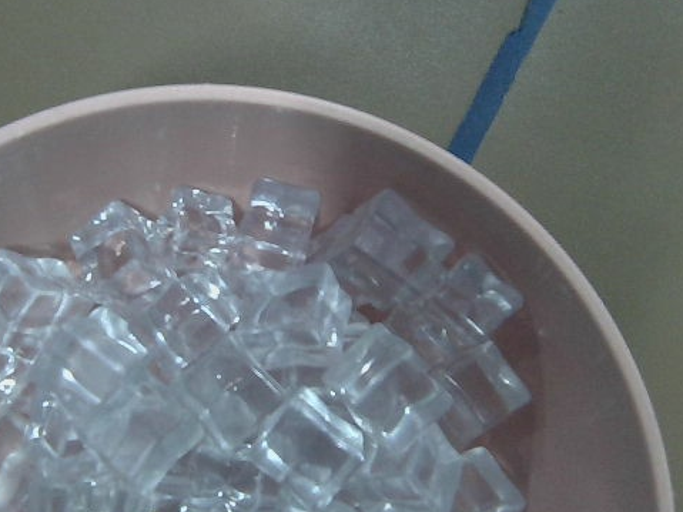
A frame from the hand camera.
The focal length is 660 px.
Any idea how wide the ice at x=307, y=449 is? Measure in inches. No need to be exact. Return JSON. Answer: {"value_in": 1}
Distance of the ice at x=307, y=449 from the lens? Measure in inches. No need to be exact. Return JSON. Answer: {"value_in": 7}
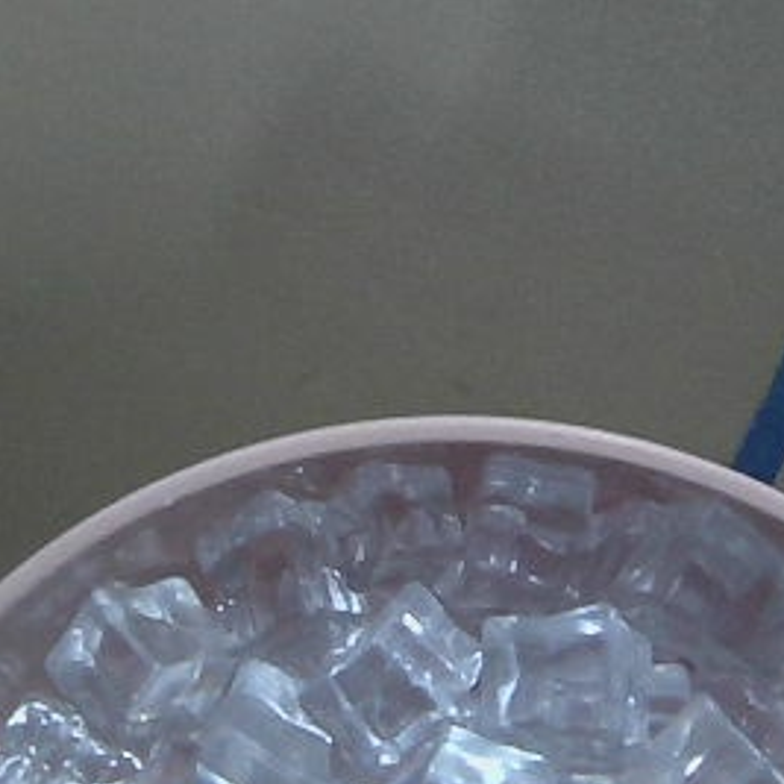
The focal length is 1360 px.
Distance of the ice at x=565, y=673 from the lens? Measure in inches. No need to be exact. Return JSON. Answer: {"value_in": 9}
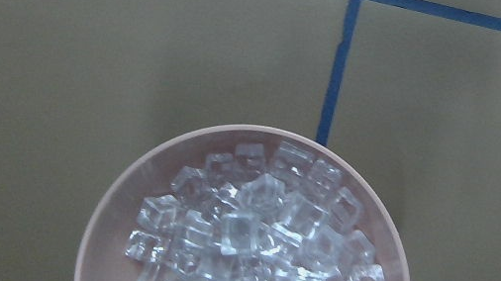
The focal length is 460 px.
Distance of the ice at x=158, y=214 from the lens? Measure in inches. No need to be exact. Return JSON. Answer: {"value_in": 13}
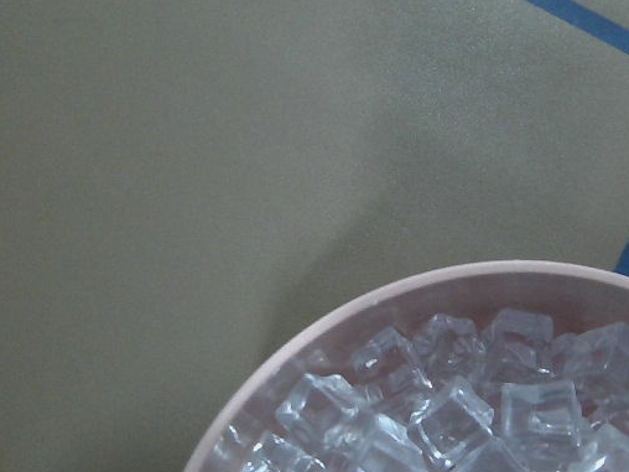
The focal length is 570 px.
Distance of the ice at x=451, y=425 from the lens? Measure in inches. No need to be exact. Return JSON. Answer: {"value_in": 8}
